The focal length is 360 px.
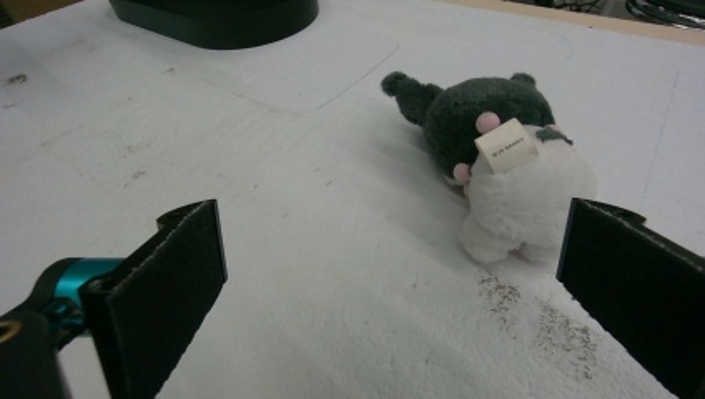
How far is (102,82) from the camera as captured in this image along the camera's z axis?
1.074ft

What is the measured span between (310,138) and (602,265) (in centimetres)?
19.0

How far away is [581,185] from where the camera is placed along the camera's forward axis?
136mm

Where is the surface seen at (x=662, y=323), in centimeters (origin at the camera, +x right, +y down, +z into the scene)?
(5.9, 2.3, 6.8)

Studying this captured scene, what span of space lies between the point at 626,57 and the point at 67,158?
0.423 m

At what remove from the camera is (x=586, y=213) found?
84 mm

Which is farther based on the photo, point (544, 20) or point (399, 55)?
point (544, 20)

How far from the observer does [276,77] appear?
0.303 meters

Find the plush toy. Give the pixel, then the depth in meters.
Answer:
(499,157), 0.137 meters

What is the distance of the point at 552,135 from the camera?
145 millimetres

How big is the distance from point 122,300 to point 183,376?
10.9 cm

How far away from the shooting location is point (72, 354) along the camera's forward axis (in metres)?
0.156

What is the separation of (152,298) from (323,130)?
19.5 cm

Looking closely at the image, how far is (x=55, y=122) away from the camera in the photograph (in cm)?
28.8

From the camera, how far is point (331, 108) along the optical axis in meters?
0.264

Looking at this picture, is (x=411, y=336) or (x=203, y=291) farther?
(x=411, y=336)

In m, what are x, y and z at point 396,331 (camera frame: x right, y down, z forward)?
(0.019, 0.055, 0.150)

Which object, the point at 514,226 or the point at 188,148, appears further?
the point at 188,148
